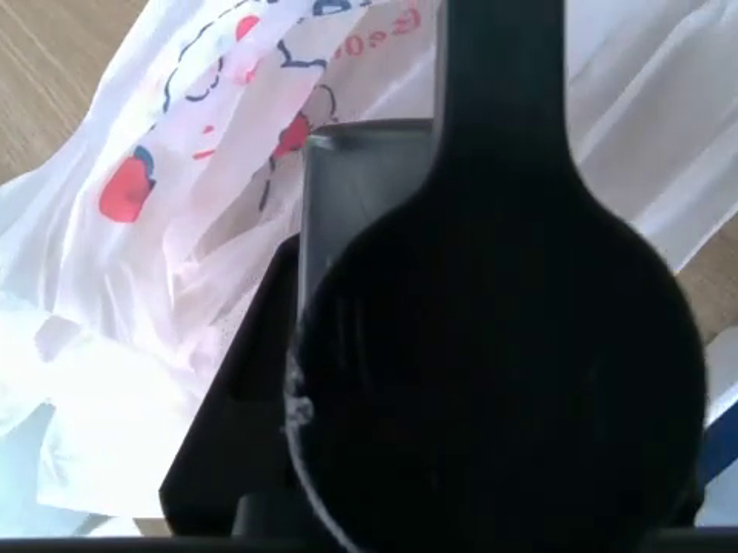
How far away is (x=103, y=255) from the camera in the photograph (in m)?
0.175

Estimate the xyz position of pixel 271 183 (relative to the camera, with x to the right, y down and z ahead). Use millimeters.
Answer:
(-50, -48, 256)

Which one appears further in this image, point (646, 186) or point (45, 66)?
point (45, 66)

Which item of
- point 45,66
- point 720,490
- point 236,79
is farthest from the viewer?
point 45,66

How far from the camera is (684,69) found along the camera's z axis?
0.698 feet

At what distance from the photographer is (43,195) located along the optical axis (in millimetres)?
165

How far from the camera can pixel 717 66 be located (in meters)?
0.201

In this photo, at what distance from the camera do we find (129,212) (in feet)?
0.585

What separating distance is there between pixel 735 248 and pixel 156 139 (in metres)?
0.240

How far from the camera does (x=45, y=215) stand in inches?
6.48

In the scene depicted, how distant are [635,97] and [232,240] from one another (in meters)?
0.196

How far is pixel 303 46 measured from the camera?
0.229 metres

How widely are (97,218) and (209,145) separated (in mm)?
52

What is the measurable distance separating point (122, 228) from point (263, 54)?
0.087 metres

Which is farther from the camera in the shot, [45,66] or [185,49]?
[45,66]

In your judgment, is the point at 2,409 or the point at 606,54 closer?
the point at 2,409

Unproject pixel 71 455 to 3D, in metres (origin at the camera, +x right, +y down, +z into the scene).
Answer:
(-0.102, 0.062, 0.168)

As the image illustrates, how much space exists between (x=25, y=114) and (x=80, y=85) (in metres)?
0.045

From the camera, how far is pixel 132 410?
0.167 metres

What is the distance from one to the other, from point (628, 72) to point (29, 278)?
0.834 ft

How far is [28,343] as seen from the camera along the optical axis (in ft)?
0.497

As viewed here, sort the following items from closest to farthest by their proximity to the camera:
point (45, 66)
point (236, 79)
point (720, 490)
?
1. point (720, 490)
2. point (236, 79)
3. point (45, 66)

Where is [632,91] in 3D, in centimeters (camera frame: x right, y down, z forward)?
(11.5, -8.1, 22.4)
